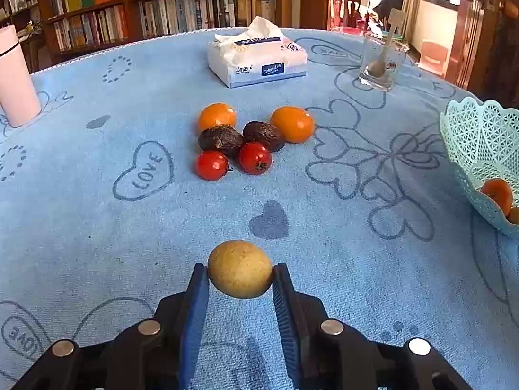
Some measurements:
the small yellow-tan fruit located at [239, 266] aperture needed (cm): 2.5
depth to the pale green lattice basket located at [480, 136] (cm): 26.0
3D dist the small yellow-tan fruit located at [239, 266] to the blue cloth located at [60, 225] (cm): 18.7
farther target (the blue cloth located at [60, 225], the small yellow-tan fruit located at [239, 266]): blue cloth
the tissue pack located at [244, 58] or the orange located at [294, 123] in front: orange
